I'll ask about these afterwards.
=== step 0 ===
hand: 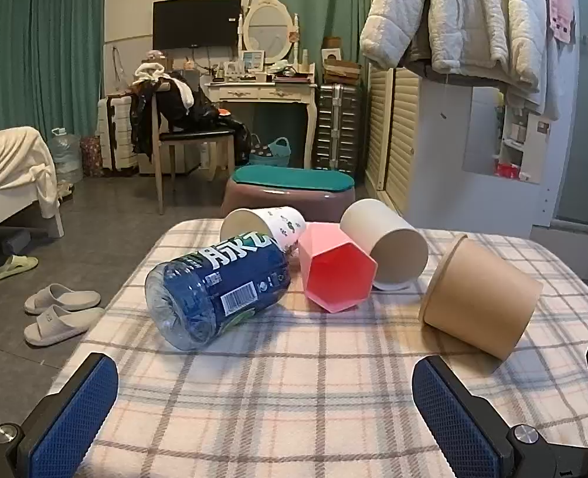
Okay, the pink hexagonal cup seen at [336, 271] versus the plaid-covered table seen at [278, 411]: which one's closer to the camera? plaid-covered table
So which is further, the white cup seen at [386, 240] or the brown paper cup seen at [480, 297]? white cup
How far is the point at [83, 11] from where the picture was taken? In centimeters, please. 241.4
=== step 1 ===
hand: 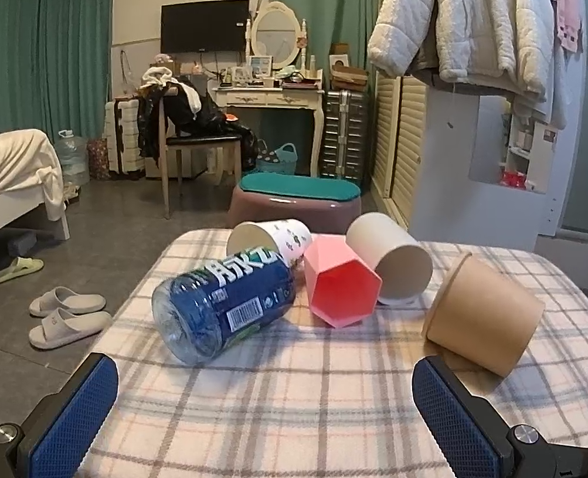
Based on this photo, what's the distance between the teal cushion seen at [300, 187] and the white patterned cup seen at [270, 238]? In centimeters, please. 56.8
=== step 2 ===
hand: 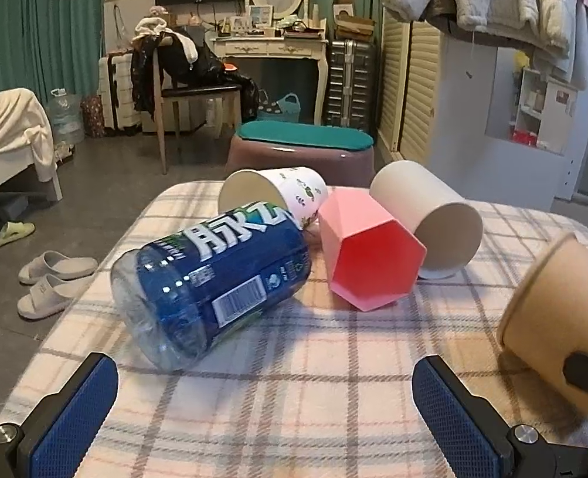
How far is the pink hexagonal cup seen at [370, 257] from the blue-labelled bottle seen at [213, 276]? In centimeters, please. 10.3
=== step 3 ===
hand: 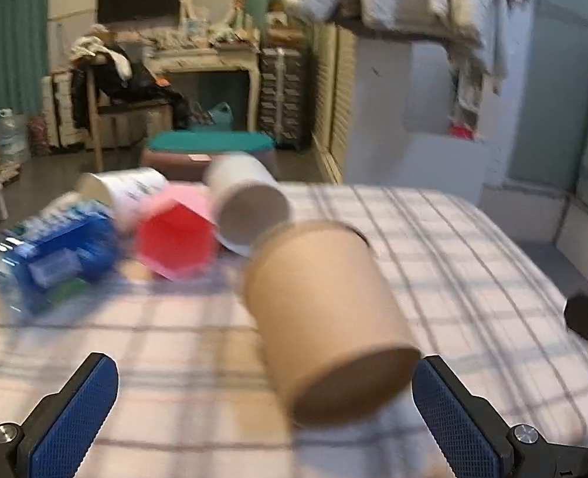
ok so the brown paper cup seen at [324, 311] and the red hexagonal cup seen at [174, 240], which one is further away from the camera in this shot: red hexagonal cup
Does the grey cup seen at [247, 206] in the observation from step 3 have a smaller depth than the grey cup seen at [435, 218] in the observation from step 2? No.
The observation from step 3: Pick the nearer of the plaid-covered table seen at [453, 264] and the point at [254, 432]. point at [254, 432]
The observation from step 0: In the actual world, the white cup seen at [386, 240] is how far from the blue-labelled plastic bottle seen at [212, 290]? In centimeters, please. 17.6
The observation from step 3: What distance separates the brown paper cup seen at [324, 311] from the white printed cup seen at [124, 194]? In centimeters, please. 24.1
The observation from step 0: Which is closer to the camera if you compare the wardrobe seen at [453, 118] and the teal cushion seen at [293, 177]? teal cushion
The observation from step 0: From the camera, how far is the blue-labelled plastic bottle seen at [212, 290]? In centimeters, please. 25.1
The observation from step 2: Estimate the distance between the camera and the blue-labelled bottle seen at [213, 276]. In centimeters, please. 17.7
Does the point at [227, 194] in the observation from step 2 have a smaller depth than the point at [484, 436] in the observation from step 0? No.
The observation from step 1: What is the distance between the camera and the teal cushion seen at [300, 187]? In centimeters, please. 90.5
